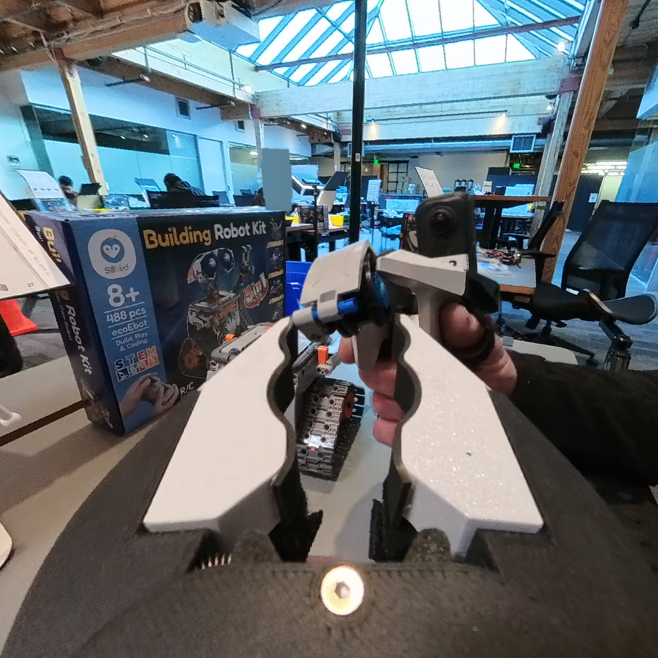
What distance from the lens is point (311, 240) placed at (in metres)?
3.380

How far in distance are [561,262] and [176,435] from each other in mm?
4875

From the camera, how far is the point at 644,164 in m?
4.784

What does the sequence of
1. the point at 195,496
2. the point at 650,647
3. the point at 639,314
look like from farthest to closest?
the point at 639,314
the point at 195,496
the point at 650,647

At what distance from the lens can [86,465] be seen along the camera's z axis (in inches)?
13.30

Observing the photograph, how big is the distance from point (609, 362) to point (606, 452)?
0.308 metres

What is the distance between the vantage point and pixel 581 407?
0.878 feet

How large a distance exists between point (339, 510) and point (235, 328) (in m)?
0.307

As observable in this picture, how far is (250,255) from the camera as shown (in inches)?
19.83

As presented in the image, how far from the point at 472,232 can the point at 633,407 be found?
0.642ft

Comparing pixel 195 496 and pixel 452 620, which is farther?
pixel 195 496

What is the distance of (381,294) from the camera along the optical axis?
0.444 ft

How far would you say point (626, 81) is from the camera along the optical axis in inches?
198.99

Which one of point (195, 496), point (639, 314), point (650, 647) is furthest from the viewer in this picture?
point (639, 314)

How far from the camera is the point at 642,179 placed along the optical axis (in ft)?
15.536

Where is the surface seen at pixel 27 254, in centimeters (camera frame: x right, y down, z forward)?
(-24.8, -6.0, 30.0)

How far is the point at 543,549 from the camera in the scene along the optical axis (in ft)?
0.175

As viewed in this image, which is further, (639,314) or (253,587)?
(639,314)

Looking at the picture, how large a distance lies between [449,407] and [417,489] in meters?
0.026

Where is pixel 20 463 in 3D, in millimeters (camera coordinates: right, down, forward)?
(-302, 134, 341)

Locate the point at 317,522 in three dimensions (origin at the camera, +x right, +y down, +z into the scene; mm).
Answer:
(-9, 156, 264)

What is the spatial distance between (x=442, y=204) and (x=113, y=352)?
337mm

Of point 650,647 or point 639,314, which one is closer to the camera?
point 650,647
